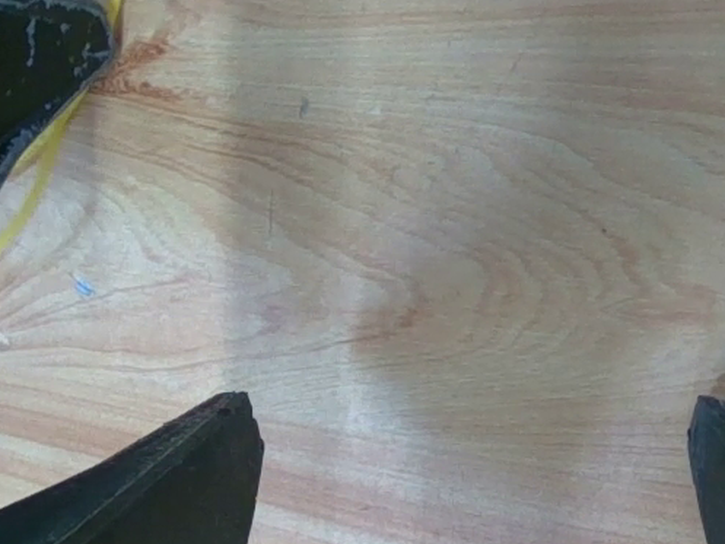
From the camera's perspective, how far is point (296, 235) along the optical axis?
173 millimetres

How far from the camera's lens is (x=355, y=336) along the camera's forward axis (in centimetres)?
17.2

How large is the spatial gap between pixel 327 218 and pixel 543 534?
68mm

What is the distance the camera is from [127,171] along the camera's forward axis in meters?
0.188

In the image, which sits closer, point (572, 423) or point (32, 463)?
point (572, 423)

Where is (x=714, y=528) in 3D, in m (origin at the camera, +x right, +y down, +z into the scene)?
(0.054, 0.039, 0.137)

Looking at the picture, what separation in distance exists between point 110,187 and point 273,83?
42mm

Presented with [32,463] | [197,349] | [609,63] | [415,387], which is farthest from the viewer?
[32,463]

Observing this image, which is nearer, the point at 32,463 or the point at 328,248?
the point at 328,248

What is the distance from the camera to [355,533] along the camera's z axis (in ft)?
0.589

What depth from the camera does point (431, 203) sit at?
0.526 feet

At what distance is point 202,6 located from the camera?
174 mm

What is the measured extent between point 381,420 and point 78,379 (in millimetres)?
70

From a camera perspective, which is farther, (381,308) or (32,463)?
(32,463)

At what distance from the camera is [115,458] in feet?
0.390

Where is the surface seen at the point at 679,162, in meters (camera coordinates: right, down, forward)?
(0.049, -0.017, 0.140)

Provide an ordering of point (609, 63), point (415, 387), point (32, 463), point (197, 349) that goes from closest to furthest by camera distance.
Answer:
point (609, 63)
point (415, 387)
point (197, 349)
point (32, 463)

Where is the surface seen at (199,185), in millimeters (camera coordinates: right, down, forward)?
(-30, -16, 181)

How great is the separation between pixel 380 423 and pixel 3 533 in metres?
0.086

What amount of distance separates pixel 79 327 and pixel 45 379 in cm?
1.6

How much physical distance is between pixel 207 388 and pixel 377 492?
0.130ft

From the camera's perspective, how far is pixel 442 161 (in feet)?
0.519

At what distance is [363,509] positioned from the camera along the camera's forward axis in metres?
0.177
